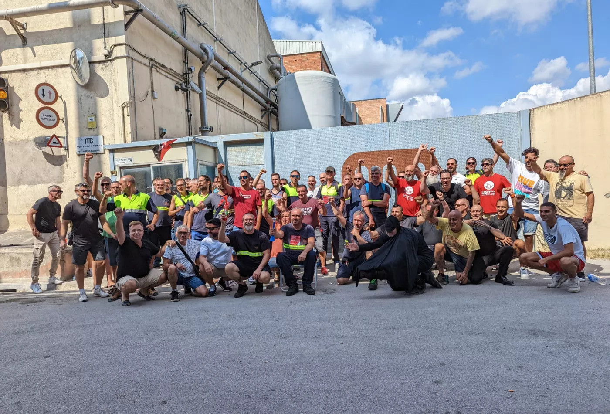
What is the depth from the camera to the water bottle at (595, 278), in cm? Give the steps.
Edges: (587, 275), (606, 282)
Real size across the line of sight ≈ 30.4 cm
Size in the image = √((606 - 587)² + (282 - 275)²) = 20 px
Focal length ≈ 400 px
Distance from the camera = focal length · real size / size in the image = 400 · 30.4 / 20 = 608.0 cm
